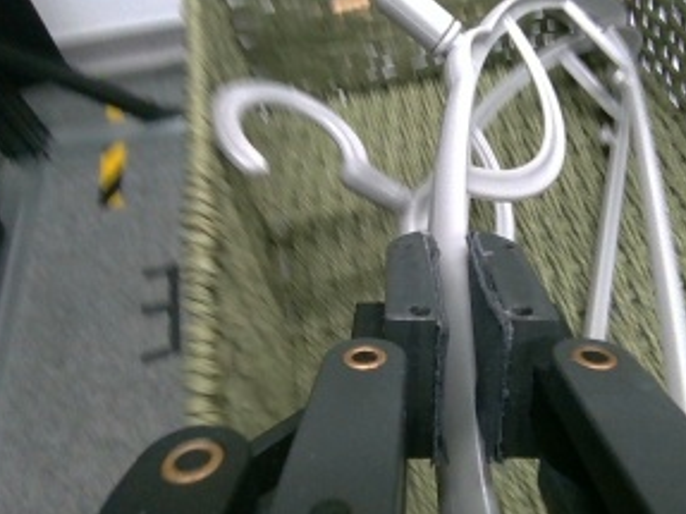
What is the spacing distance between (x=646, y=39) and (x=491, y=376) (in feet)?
1.041

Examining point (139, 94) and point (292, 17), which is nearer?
point (292, 17)

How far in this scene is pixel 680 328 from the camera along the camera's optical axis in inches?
8.33

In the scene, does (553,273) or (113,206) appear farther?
(113,206)

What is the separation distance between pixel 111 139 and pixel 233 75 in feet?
3.687

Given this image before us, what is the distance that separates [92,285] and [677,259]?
3.333ft

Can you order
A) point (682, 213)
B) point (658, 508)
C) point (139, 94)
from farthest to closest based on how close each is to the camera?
1. point (139, 94)
2. point (682, 213)
3. point (658, 508)

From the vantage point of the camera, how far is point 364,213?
0.906 ft

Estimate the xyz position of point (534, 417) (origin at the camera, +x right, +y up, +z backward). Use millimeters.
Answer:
(29, -24, -76)

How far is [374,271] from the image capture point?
0.257 metres

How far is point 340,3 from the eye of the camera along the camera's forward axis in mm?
286

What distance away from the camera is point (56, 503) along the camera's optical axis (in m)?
0.821

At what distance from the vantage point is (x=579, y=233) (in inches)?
9.97

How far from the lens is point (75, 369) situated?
937mm

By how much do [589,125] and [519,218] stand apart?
8.4 centimetres

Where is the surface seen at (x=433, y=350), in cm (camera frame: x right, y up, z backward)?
(1.4, -1.4, -7.9)

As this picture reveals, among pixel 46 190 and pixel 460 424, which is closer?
pixel 460 424

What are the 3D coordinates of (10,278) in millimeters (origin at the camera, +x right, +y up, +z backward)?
(-628, -40, -1057)

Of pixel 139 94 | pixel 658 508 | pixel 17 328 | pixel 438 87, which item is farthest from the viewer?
pixel 139 94

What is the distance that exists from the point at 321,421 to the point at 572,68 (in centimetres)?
30.1

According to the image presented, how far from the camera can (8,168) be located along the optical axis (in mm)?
1223

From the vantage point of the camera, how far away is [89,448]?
86.0 cm
